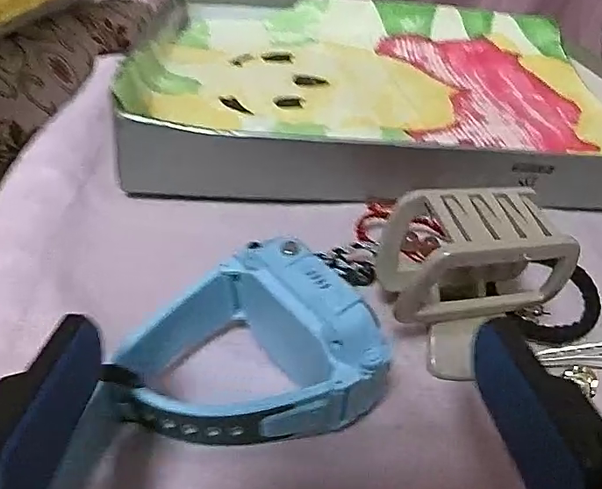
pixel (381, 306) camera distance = 18.9 cm
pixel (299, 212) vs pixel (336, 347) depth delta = 9.5 cm
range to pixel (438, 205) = 15.8 cm
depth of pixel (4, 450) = 6.8 cm
